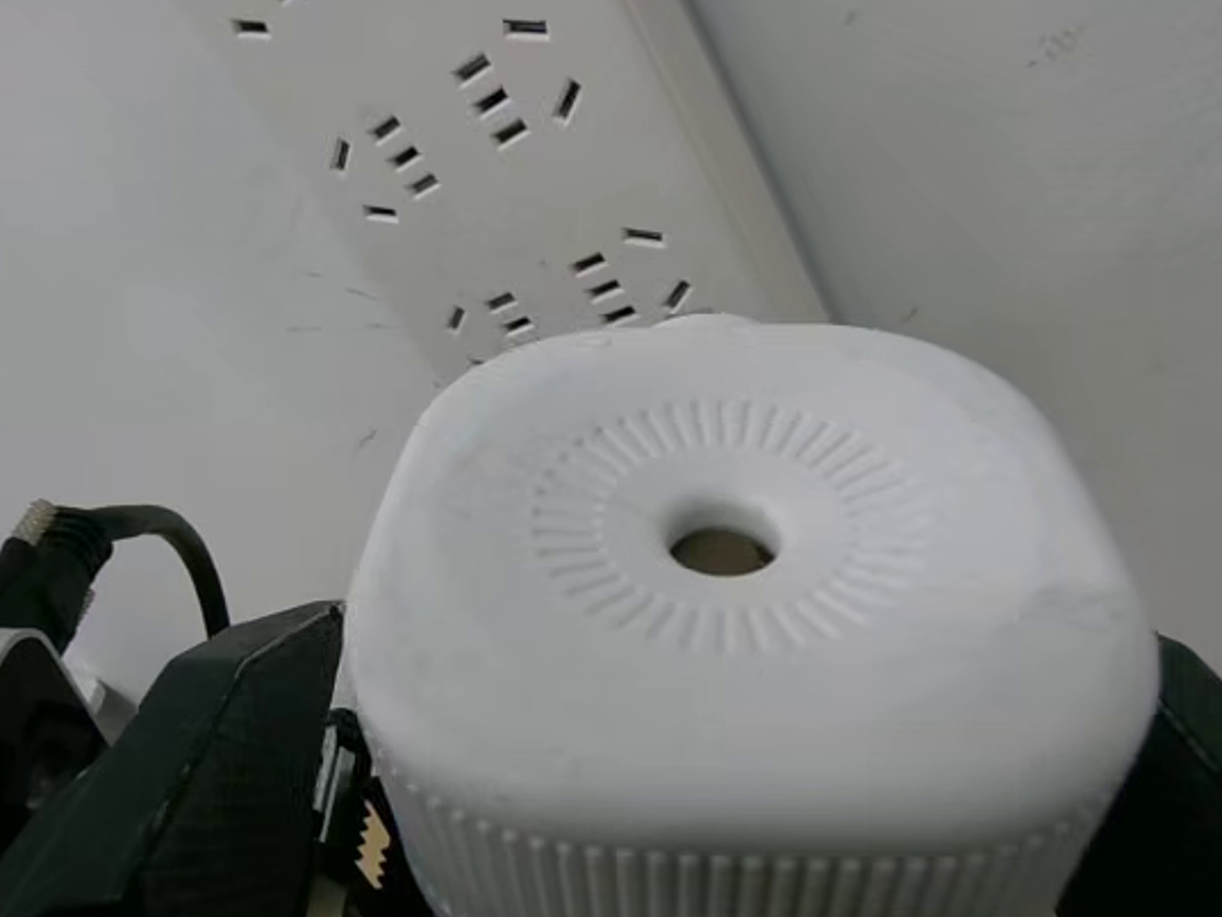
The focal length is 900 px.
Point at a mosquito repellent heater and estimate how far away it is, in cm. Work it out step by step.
Pixel: (749, 670)
Opposite edges: (347, 672), (1151, 719)
Span in pixels = √((1151 - 347)² + (719 - 672)²) = 805 px
Actual span ≈ 5.9 cm
Distance from the camera = focal length · actual span / span in pixels = 900 · 5.9 / 805 = 6.6 cm
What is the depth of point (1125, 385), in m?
0.180
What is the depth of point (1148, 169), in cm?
15.3
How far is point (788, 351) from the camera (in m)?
0.088
